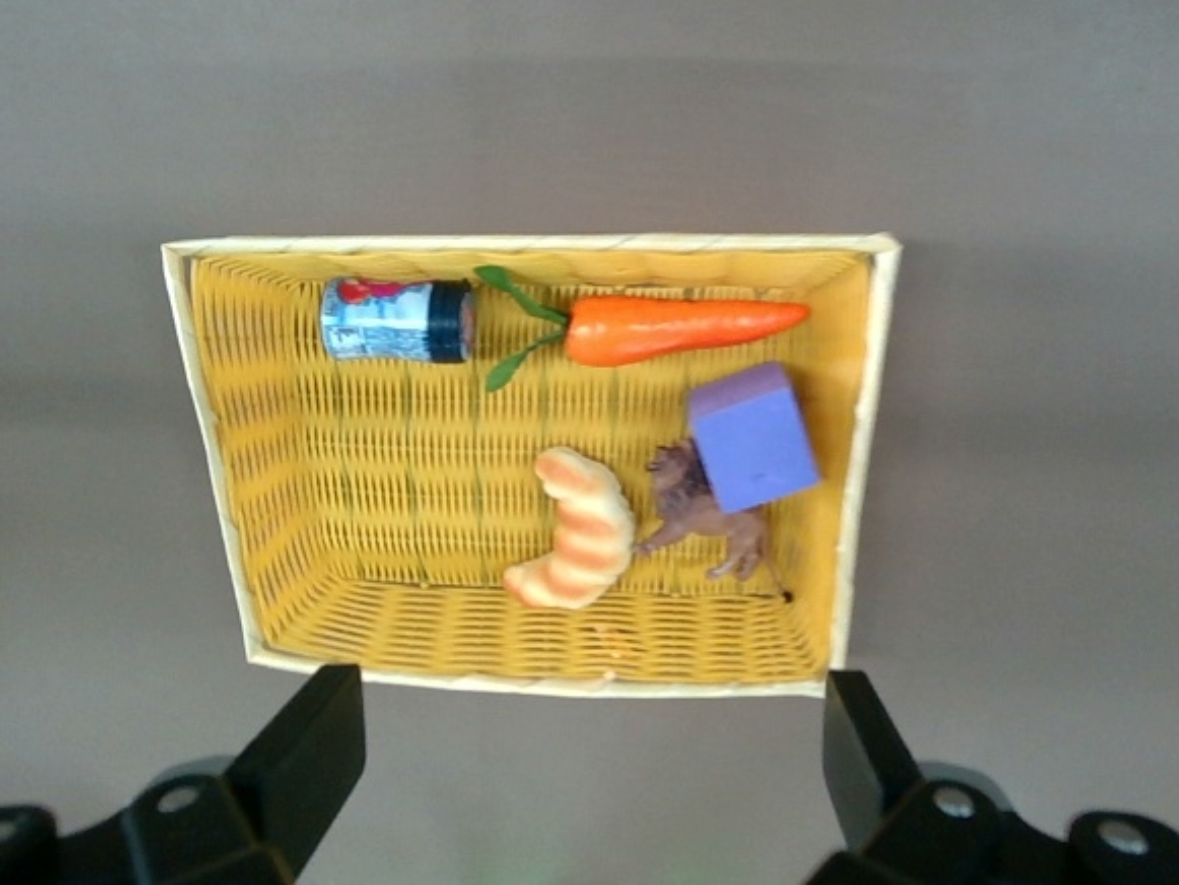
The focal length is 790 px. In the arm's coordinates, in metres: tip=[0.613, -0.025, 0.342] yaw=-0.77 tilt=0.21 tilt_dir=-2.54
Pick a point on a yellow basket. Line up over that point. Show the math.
Yellow basket: at (376, 488)
Going straight down, the gripper lands at: (652, 334)
Offset right in the picture ≈ -0.188 m
Offset up in the picture ≈ -0.114 m
Picture right, in the arm's axes = (cos(yaw), sin(yaw)) = (cos(-0.77), sin(-0.77)) = (0.718, -0.696)
Picture up, in the arm's axes = (-sin(yaw), cos(yaw)) = (0.696, 0.718)
Move = offset right * picture right + offset up * picture up = -0.188 * (0.718, -0.696) + (-0.114) * (0.696, 0.718) = (-0.214, 0.049) m
New position = tip + move = (0.613, -0.025) + (-0.214, 0.049) = (0.399, 0.024) m
Distance to move = sqrt((-0.214)^2 + 0.049^2) = 0.220 m
Already lined up (within 0.02 m)? 0.220 >= 0.02, so no
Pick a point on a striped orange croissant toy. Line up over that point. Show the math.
Striped orange croissant toy: at (589, 559)
Going straight down, the gripper lands at: (652, 334)
Offset right in the picture ≈ -0.040 m
Offset up in the picture ≈ -0.145 m
Picture right, in the arm's axes = (cos(yaw), sin(yaw)) = (cos(-0.77), sin(-0.77)) = (0.718, -0.696)
Picture up, in the arm's axes = (-sin(yaw), cos(yaw)) = (0.696, 0.718)
Move = offset right * picture right + offset up * picture up = -0.040 * (0.718, -0.696) + (-0.145) * (0.696, 0.718) = (-0.130, -0.076) m
New position = tip + move = (0.613, -0.025) + (-0.130, -0.076) = (0.483, -0.101) m
Distance to move = sqrt((-0.130)^2 + (-0.076)^2) = 0.151 m
Already lined up (within 0.02 m)? 0.151 >= 0.02, so no
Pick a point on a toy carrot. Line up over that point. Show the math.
Toy carrot: at (611, 331)
Going straight down, the gripper lands at: (652, 334)
Offset right in the picture ≈ -0.023 m
Offset up in the picture ≈ 0.002 m
Picture right, in the arm's axes = (cos(yaw), sin(yaw)) = (cos(-0.77), sin(-0.77)) = (0.718, -0.696)
Picture up, in the arm's axes = (-sin(yaw), cos(yaw)) = (0.696, 0.718)
Move = offset right * picture right + offset up * picture up = -0.023 * (0.718, -0.696) + 0.002 * (0.696, 0.718) = (-0.015, 0.017) m
New position = tip + move = (0.613, -0.025) + (-0.015, 0.017) = (0.598, -0.008) m
Distance to move = sqrt((-0.015)^2 + 0.017^2) = 0.023 m
Already lined up (within 0.02 m)? 0.023 >= 0.02, so no
